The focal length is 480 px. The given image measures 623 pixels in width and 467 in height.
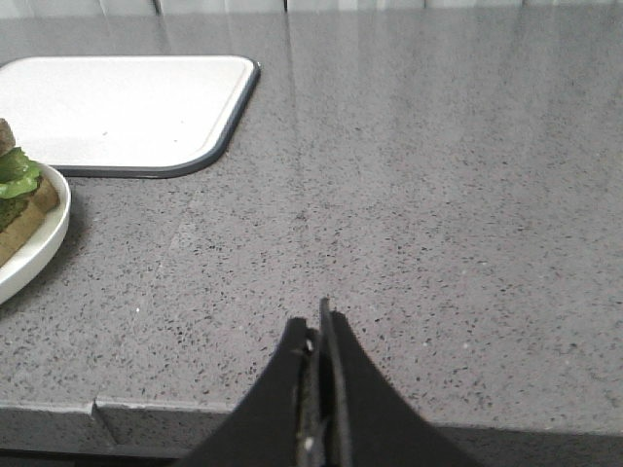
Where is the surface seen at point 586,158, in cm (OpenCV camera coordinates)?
(21.4, -4.9, 37.3)

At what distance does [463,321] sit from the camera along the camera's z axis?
25.5 centimetres

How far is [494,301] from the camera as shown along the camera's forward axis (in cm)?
26.5

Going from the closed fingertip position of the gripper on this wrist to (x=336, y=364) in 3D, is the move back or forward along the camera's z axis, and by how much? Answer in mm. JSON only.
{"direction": "back", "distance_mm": 28}

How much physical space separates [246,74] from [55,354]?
0.352 metres

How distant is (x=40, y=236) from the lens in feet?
1.053

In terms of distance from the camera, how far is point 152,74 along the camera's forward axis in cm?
52.9

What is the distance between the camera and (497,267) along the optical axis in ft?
0.936

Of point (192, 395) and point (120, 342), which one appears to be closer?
point (192, 395)

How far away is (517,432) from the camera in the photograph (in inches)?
8.27

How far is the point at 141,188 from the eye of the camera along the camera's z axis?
37.0cm

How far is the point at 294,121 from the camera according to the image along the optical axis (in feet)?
1.457

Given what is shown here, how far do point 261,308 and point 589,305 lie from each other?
17.8 cm

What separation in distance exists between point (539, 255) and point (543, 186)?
0.078 meters

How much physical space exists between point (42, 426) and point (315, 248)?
173mm

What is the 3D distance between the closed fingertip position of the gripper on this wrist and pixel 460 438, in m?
0.136

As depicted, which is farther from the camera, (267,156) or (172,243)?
(267,156)

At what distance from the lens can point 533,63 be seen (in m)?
0.521

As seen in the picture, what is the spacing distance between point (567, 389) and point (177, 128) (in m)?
0.349

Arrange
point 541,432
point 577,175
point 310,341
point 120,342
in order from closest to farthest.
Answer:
point 310,341
point 541,432
point 120,342
point 577,175

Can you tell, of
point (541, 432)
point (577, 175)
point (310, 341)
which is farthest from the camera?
point (577, 175)

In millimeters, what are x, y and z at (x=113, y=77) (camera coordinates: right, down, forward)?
(-213, -158, 528)

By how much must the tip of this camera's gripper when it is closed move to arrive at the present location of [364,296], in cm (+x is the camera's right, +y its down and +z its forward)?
(2.9, 1.0, 15.6)

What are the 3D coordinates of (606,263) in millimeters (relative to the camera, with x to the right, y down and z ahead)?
(175, 24, 284)

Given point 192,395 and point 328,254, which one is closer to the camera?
point 192,395

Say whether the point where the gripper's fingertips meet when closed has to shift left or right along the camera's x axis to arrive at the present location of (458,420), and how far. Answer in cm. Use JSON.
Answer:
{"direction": "right", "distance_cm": 6.3}

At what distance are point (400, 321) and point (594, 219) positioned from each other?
159mm
